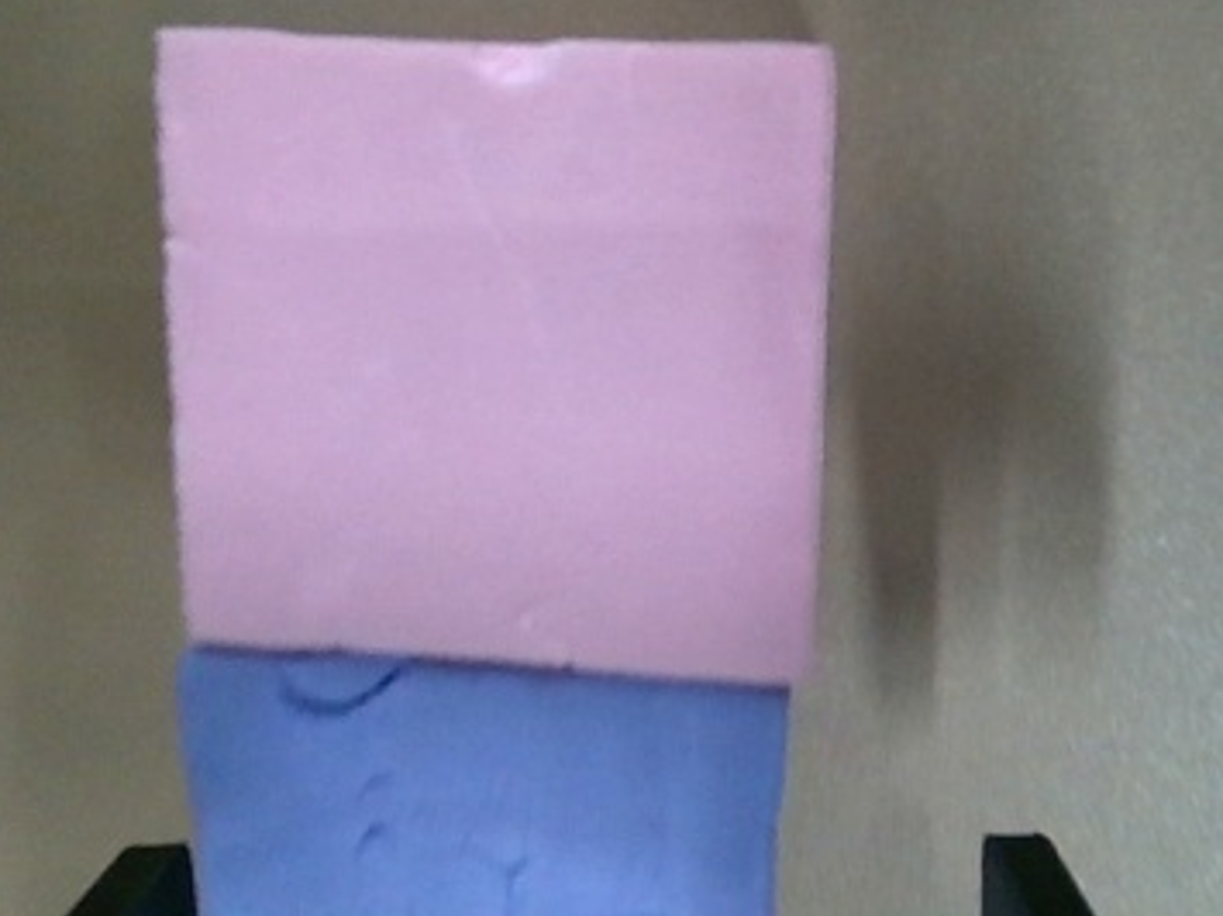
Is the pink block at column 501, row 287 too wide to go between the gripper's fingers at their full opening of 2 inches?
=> yes
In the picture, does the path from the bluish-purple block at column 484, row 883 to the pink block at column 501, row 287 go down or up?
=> up
